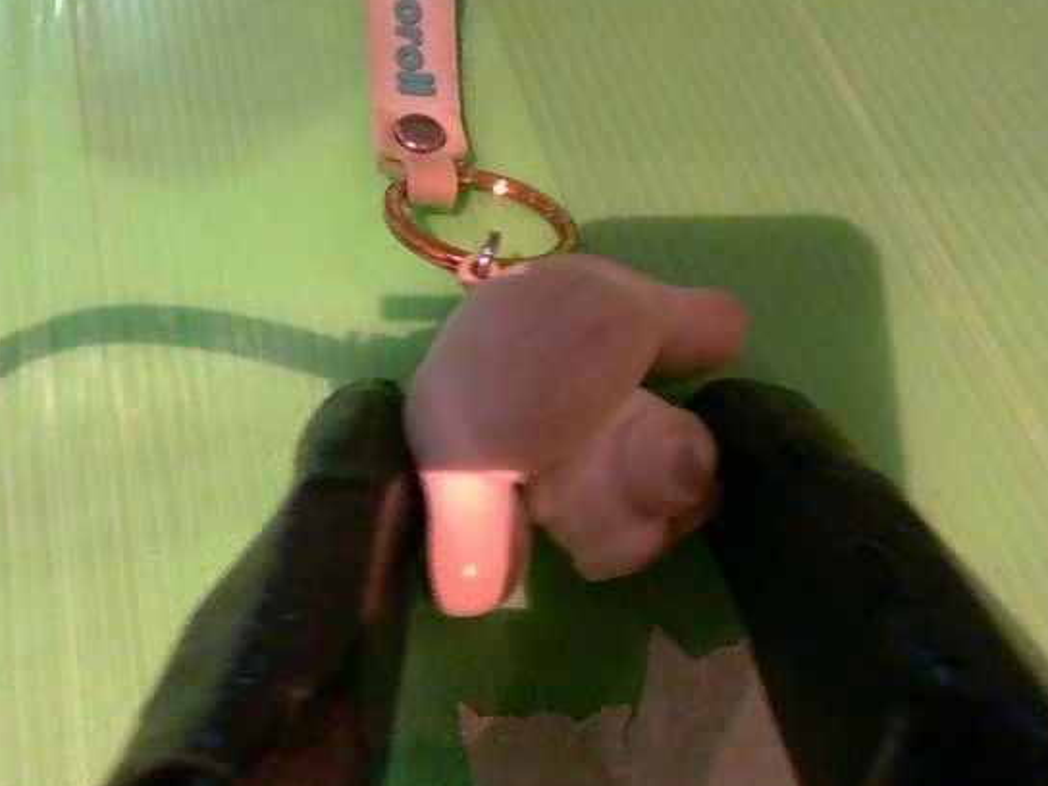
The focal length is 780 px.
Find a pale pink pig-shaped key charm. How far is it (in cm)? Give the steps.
Pixel: (532, 420)
Endpoints: (557, 256), (608, 576)
Apparent size = sqrt((608 - 557)**2 + (576 - 256)**2) = 324 px
True size ~ 3.6 cm
Depth = focal length * true size / apparent size = 780 * 3.6 / 324 = 8.7 cm
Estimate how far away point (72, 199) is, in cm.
12.4
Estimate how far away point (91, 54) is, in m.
0.13
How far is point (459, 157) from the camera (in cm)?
11.5
